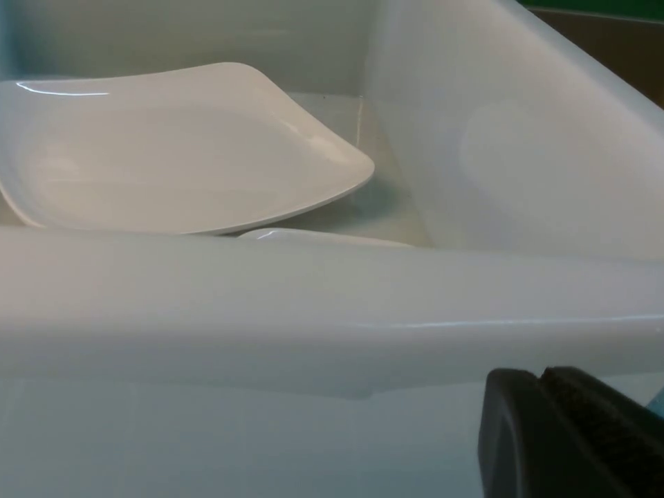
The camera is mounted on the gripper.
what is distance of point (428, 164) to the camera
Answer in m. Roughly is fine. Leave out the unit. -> 0.43
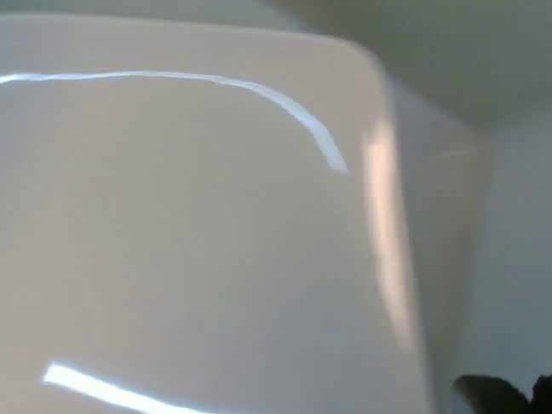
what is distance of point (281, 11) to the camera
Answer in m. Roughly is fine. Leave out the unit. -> 0.39
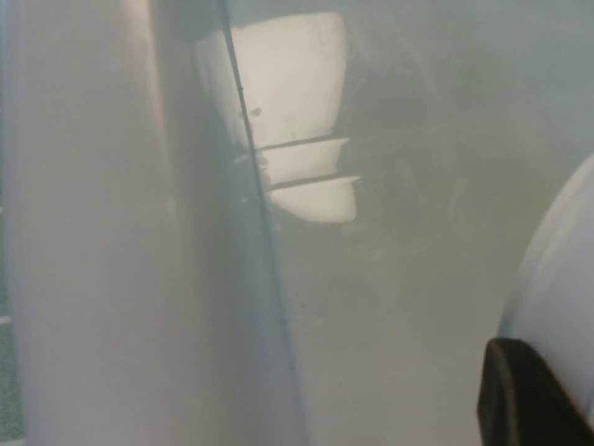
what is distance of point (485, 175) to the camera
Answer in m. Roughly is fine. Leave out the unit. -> 0.25
